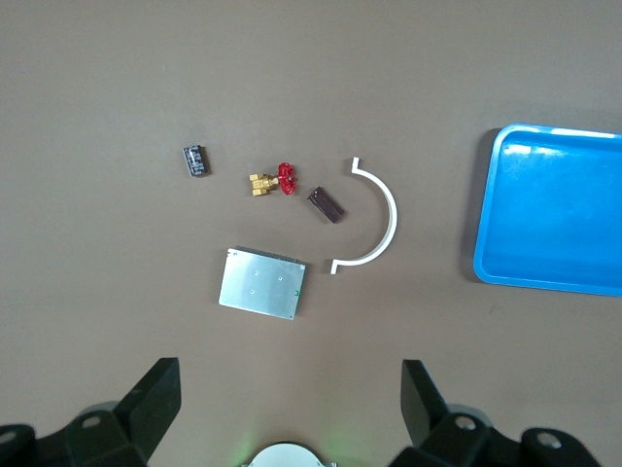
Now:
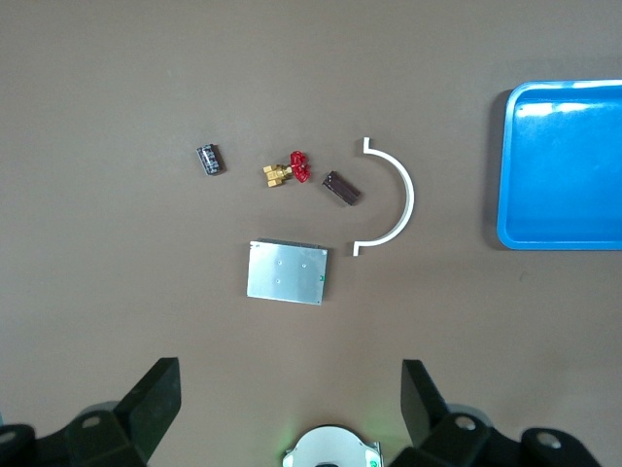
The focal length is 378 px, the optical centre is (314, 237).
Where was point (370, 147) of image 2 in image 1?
[359, 167]
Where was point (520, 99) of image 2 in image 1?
[507, 139]
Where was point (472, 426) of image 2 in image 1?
on the gripper
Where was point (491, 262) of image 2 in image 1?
[464, 292]
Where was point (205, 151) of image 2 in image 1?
[192, 152]
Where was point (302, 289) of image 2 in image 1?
[276, 302]
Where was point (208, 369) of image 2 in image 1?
hidden
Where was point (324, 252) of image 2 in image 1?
[301, 267]
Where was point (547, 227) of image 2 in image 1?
[520, 264]
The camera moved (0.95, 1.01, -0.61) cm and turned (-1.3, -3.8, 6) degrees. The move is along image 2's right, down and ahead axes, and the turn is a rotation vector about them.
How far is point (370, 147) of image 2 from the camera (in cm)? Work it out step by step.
Same point in image 1: (359, 167)
Lens distortion: small
Corrected for the turn = (359, 167) rotated by (1.3, 3.8, -6) degrees = (377, 152)
Shift in x = 377 − 370 = 7 px, too small to triangulate
Depth ≈ 63.2 cm
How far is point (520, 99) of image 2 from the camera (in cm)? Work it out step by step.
Same point in image 1: (507, 139)
Lens distortion: small
Corrected for the turn = (507, 139) rotated by (1.3, 3.8, -6) degrees = (529, 104)
Shift in x = 529 − 520 = 9 px, too small to triangulate
Depth ≈ 59.5 cm
